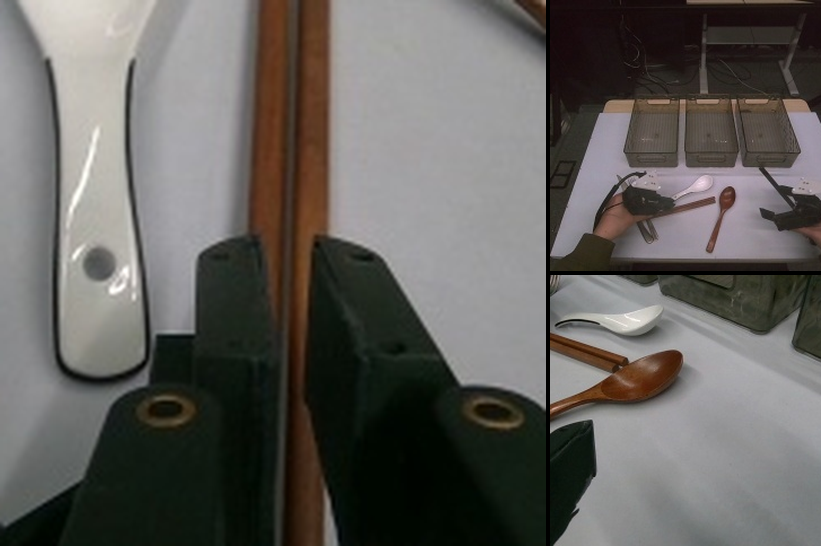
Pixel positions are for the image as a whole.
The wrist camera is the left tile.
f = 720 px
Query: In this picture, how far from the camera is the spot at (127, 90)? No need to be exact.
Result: 6 in
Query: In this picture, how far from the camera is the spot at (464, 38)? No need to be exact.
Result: 7 in
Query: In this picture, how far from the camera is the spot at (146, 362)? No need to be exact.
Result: 5 in
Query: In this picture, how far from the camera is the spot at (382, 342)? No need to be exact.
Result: 3 in
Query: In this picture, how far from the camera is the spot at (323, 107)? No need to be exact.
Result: 6 in
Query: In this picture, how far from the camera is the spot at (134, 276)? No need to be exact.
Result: 5 in
